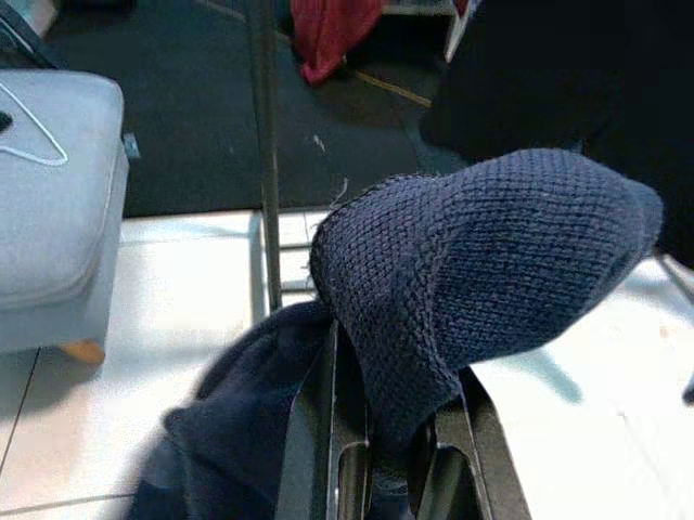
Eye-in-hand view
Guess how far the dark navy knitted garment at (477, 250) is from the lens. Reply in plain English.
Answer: Roughly 6.4 centimeters from the viewpoint.
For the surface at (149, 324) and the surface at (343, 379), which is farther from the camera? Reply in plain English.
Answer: I'd go with the surface at (149, 324).
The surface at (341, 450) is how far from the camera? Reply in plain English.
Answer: Somewhere near 6.2 centimeters.
